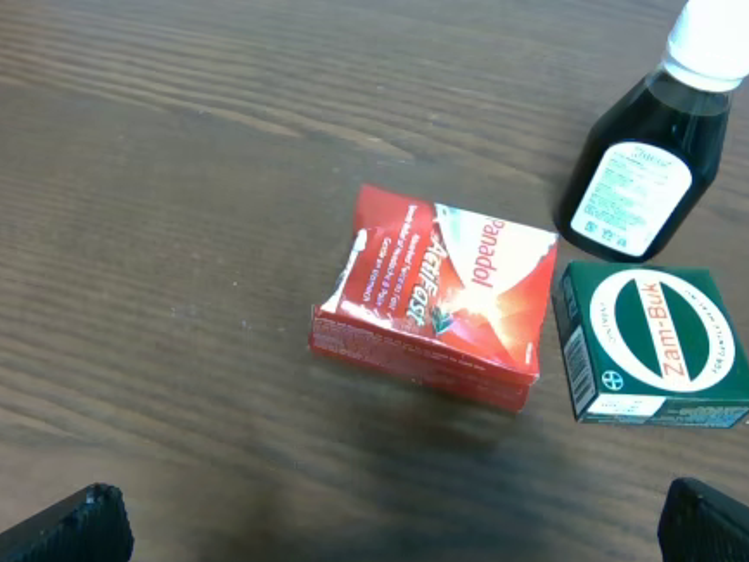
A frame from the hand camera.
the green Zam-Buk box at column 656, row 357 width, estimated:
0.066 m
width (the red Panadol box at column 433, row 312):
0.076 m
